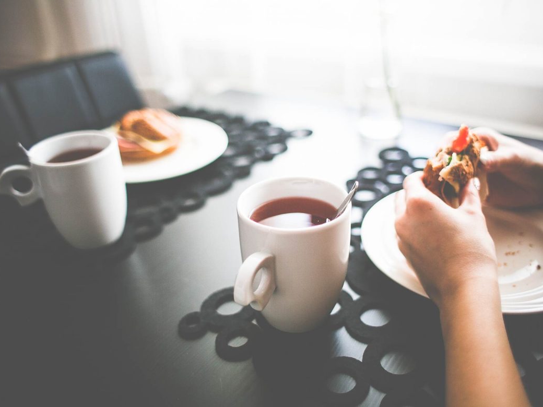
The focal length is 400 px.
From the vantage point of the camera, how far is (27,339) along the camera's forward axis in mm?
458

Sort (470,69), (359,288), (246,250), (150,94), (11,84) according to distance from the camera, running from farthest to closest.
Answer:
(150,94), (470,69), (11,84), (359,288), (246,250)

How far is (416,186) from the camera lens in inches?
19.8

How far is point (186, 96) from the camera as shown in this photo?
7.04 ft

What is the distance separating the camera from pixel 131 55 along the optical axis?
2.34 metres

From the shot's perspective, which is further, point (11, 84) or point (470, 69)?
point (470, 69)

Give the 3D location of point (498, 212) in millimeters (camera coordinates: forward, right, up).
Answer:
(588, 335, -13)

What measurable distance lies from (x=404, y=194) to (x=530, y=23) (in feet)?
3.20

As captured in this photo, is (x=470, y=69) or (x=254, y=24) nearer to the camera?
(x=470, y=69)

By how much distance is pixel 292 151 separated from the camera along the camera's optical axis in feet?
2.84

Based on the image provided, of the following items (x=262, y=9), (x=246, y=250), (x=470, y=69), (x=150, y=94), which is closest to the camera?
(x=246, y=250)

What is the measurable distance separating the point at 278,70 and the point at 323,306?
155 centimetres

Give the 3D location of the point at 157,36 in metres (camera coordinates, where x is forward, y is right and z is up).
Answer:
(2.05, -0.58, 0.85)

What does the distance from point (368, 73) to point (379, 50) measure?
90 mm

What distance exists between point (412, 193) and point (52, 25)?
2.78m

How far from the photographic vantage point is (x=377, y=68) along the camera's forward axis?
58.1 inches

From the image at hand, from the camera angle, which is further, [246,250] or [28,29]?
[28,29]

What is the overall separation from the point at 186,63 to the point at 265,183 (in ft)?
6.25

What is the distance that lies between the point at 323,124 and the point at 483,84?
2.20ft

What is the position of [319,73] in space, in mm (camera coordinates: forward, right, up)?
(1689, 202, 549)

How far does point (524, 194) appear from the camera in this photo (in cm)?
57

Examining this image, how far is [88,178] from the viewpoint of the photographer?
21.0 inches

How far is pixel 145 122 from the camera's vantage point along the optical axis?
2.77 feet
